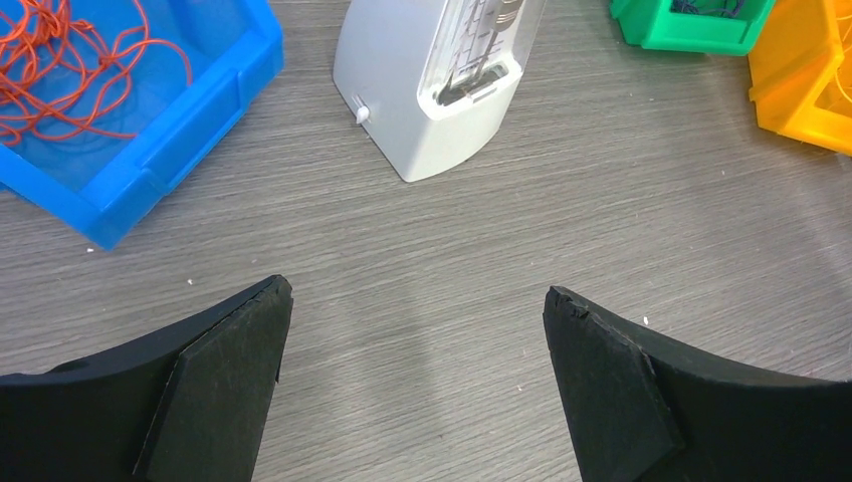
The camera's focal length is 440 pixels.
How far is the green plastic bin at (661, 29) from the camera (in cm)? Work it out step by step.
Physical size ≈ 12.7 cm
Edges: (621, 28), (762, 28)
Size in the image = 762 - 621 = 141 px
Distance = focal length * physical size / size in the image = 440 * 12.7 / 141 = 39.6 cm
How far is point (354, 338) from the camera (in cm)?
26.1
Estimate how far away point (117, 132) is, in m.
0.26
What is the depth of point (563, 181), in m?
0.34
